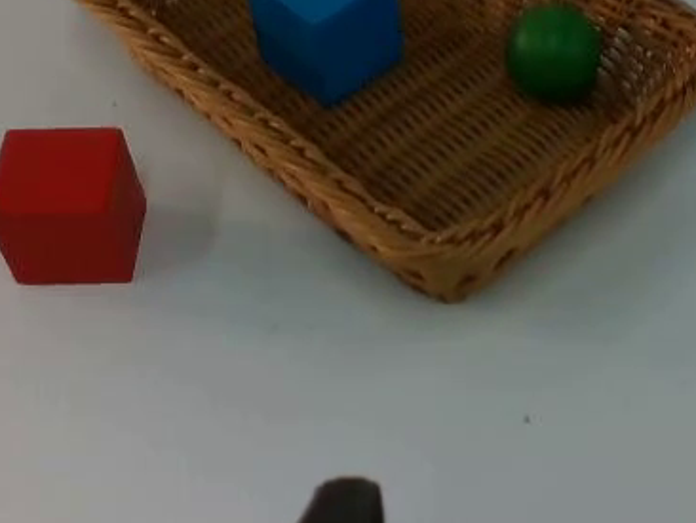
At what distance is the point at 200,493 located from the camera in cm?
43.7

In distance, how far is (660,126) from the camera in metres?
0.448

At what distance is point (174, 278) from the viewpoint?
501 mm

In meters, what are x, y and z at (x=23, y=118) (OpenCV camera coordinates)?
(-0.154, -0.068, 0.570)

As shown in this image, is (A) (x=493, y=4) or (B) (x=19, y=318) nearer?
(B) (x=19, y=318)

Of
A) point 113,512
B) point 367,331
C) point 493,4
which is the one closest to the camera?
point 113,512

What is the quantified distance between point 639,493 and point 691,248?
118mm

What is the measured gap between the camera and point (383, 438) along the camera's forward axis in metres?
0.443

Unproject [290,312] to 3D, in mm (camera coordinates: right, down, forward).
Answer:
(-24, 21, 484)

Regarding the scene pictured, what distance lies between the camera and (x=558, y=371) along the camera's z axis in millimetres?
453

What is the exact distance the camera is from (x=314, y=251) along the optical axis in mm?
502

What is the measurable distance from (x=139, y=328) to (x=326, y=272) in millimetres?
80

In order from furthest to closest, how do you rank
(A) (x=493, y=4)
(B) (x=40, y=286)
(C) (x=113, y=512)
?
(A) (x=493, y=4) → (B) (x=40, y=286) → (C) (x=113, y=512)

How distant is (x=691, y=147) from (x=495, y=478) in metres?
0.190

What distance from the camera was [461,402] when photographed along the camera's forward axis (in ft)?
1.473

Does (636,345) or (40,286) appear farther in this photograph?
(40,286)

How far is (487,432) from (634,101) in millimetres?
175

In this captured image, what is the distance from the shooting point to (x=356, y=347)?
0.470 metres

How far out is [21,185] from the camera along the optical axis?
1.551 feet

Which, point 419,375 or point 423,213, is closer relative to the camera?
point 419,375

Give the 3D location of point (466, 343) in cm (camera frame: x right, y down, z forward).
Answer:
(4.8, 3.3, 46.5)

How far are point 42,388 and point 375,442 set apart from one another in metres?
0.136

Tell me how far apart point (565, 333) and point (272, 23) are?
19.5 cm
